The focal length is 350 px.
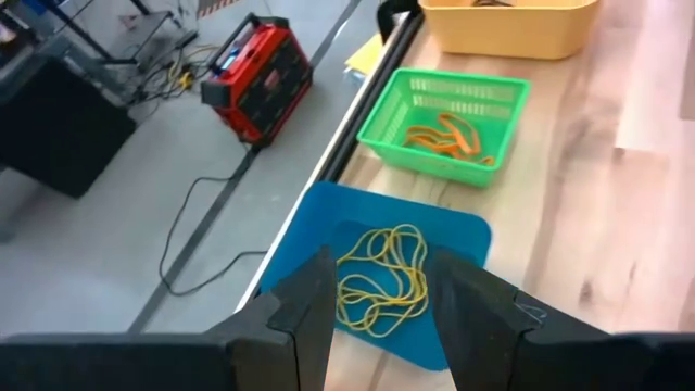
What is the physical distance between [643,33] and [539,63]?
0.110m

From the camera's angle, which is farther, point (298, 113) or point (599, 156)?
point (298, 113)

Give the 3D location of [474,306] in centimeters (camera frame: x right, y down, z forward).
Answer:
(2.6, 2.2, 7.3)

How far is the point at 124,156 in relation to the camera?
2.169m

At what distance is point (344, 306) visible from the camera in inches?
13.95

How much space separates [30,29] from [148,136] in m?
0.856

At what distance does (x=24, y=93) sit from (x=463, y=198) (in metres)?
2.311

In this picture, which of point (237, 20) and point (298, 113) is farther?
point (237, 20)

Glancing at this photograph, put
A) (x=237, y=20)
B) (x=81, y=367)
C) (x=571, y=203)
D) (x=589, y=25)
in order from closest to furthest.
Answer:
(x=81, y=367) < (x=571, y=203) < (x=589, y=25) < (x=237, y=20)

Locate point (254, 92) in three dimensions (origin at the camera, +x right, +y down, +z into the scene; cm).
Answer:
(-42.7, -47.2, 156.3)

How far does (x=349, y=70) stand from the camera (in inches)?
57.50

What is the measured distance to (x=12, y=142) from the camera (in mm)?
1776

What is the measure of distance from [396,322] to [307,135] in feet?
4.776

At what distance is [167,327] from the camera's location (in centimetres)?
144.6

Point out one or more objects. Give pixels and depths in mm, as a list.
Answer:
- blue basket (402, 255): 359 mm
- yellow-orange basket (510, 27): 395 mm

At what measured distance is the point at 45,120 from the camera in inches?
73.17

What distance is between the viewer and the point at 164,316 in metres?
1.481

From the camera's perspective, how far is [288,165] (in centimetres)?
164.9
